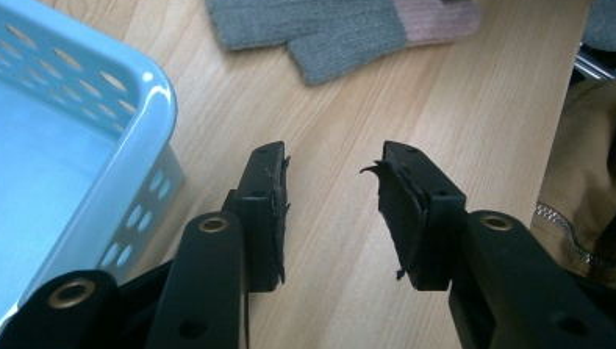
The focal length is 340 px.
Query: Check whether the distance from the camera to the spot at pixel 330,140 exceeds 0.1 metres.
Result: yes
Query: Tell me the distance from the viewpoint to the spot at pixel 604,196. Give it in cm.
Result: 20.4 centimetres.
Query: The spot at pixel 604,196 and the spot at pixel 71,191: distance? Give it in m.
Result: The distance is about 0.293 metres.
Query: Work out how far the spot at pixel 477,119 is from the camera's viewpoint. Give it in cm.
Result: About 20.2 centimetres.
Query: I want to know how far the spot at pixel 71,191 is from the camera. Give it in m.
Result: The camera is 0.155 metres from the spot at pixel 71,191.
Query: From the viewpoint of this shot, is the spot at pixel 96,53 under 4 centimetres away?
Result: no
